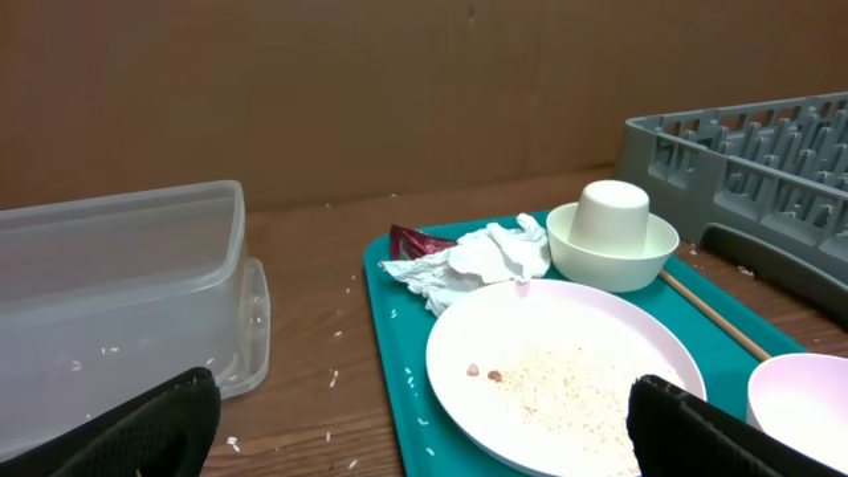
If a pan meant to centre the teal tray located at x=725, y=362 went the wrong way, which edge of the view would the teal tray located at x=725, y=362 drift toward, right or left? Right.
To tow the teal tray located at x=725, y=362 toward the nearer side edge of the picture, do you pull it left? No.
